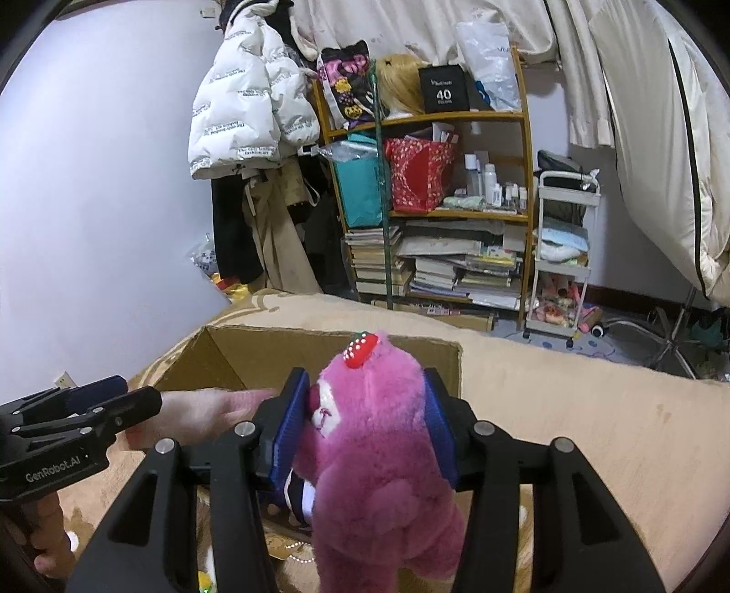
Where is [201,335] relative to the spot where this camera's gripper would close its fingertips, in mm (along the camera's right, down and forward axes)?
(-162, -4, 116)

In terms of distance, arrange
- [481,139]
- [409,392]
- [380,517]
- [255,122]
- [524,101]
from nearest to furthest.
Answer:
[380,517] → [409,392] → [524,101] → [255,122] → [481,139]

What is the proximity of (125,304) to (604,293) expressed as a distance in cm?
199.6

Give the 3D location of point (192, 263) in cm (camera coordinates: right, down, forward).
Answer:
(-75.1, -17.2, 106.9)

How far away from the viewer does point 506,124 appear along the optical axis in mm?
785

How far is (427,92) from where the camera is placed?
66.9 cm

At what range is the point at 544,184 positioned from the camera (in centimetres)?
61.6

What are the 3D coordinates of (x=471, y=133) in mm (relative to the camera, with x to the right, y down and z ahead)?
(411, -647, 882)

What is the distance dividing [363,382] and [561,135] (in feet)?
3.696

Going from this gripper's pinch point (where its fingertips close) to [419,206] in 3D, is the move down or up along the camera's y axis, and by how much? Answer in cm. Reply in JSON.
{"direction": "up", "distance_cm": 35.1}

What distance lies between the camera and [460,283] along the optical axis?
978 mm

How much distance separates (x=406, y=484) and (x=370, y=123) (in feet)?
3.154

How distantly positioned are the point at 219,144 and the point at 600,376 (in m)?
0.971

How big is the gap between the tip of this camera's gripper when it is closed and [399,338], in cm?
7.8

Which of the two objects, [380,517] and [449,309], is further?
[449,309]

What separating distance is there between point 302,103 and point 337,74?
0.153 m

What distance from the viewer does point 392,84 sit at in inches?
27.64

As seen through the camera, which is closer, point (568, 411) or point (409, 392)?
point (409, 392)

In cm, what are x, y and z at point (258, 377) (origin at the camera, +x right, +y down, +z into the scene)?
(-11.5, 8.1, 28.4)

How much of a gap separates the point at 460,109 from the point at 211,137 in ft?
2.426

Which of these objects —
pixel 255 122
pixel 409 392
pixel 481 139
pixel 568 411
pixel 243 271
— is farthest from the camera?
pixel 243 271

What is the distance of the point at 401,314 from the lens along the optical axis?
45.6 centimetres

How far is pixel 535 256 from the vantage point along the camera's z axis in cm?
74.3

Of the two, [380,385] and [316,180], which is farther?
[316,180]

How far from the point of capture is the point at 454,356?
0.191 metres

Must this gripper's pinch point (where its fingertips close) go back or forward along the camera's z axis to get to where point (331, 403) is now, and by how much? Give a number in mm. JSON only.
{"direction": "back", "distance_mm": 35}

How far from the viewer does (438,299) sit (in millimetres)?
1007
